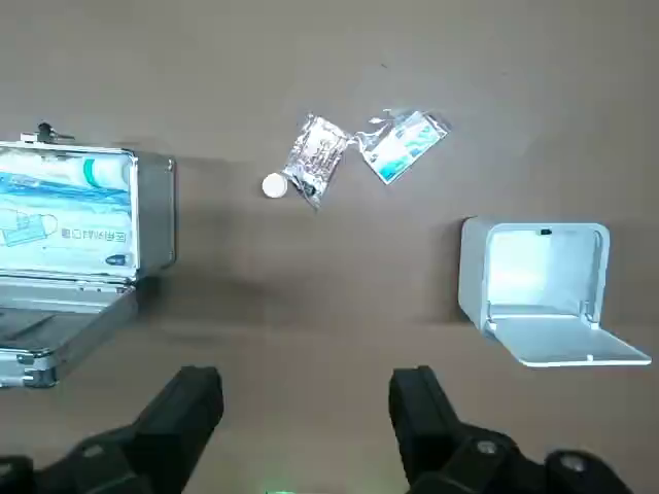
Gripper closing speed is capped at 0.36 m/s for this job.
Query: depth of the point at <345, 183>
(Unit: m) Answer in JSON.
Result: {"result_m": 0.575}
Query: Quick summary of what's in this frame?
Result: Two black gripper parts reach in over a brownish surface holding two open containers, a couple of small packets and a small round item.
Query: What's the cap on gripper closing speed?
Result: 0.36 m/s
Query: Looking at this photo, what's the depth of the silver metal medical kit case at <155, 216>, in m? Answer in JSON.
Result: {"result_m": 0.520}
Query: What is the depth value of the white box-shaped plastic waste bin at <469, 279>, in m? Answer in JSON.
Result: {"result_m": 0.540}
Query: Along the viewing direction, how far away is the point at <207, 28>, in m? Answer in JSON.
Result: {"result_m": 0.538}
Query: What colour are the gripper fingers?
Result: They're black.
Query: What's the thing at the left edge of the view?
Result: an open metal case with supplies inside
